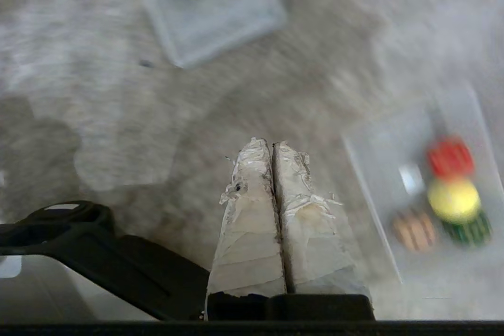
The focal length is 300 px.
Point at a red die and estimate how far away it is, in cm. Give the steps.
Position in the image: (449, 157)
Endpoints: (442, 140), (457, 176)
Apparent span = √((457 − 442)² + (176 − 140)²) = 39 px
Actual span ≈ 5.7 cm
Depth = focal length × actual span ÷ apparent span = 300 × 5.7 ÷ 39 = 43.8 cm
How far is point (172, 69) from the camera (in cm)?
48.3
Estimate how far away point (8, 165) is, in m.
0.540
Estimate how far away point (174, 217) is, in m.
0.542
